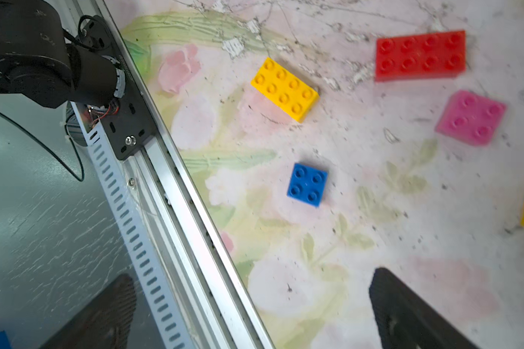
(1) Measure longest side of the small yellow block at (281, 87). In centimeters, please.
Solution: 6.3 cm, roughly.
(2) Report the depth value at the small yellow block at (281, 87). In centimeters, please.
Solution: 24.8 cm, roughly.
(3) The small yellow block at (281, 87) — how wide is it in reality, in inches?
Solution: 1.3 in, roughly.
